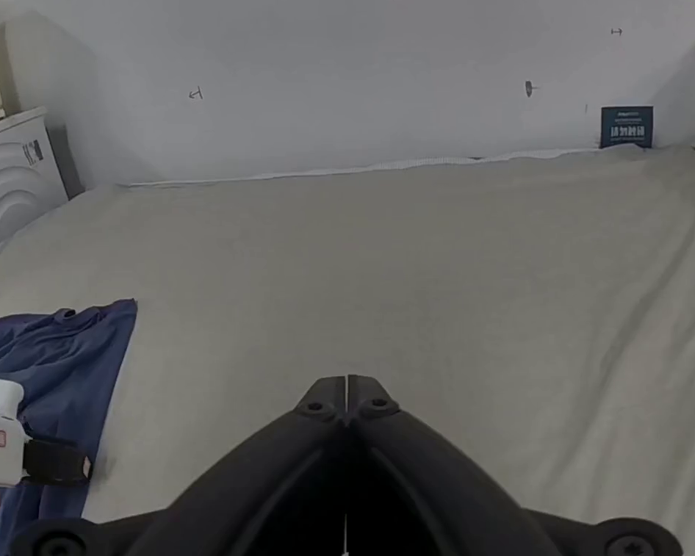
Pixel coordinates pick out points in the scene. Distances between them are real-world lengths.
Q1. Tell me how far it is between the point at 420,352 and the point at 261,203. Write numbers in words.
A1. Twenty-four inches

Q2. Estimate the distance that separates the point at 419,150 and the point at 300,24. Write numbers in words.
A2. Nineteen inches

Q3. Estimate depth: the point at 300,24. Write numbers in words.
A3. Thirty-nine inches

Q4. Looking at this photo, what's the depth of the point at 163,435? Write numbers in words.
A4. Seventeen inches

